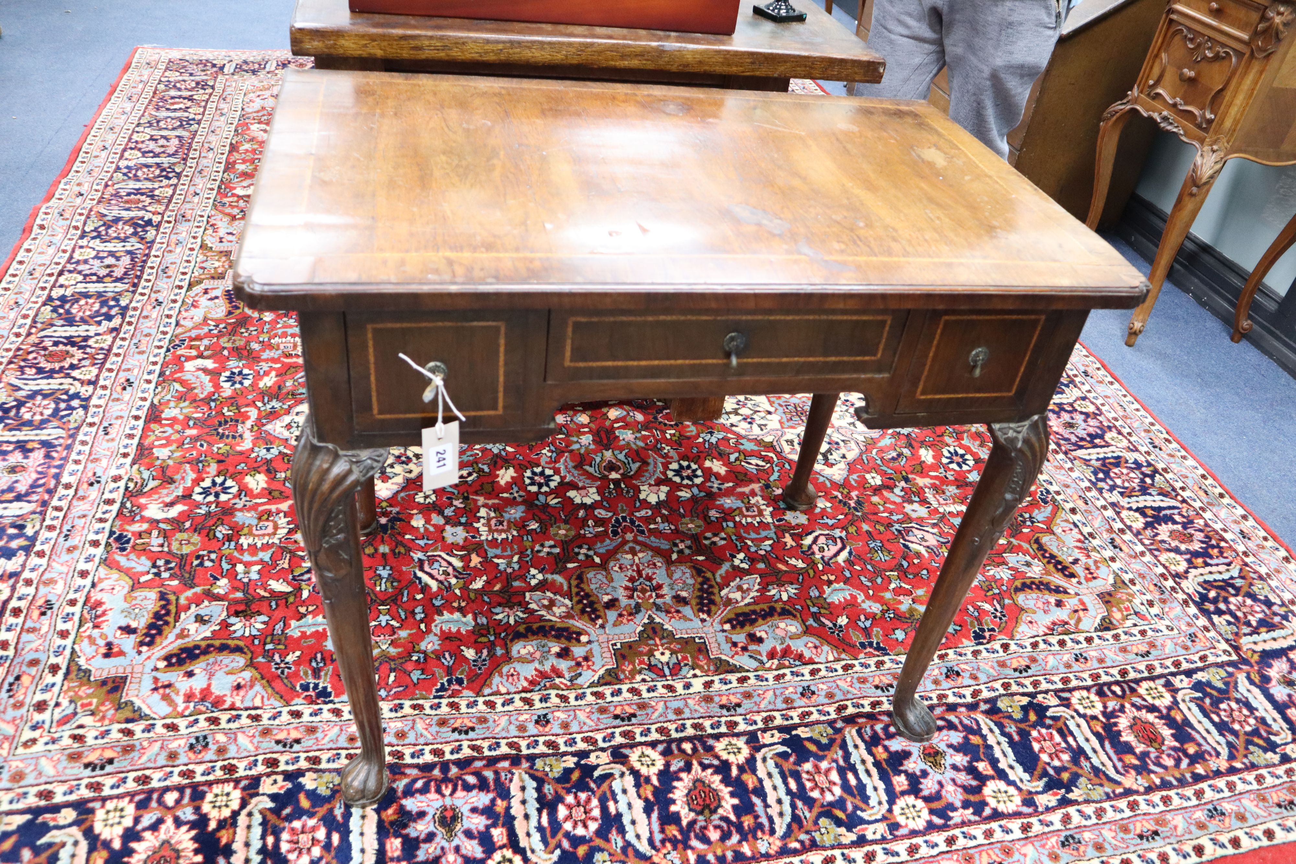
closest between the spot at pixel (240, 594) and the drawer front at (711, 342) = drawer front at (711, 342)
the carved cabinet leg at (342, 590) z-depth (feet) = 4.2
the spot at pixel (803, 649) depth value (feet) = 5.6
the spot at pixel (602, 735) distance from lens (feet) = 5.1
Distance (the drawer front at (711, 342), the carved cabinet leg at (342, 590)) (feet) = 1.5
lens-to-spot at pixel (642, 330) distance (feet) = 3.8
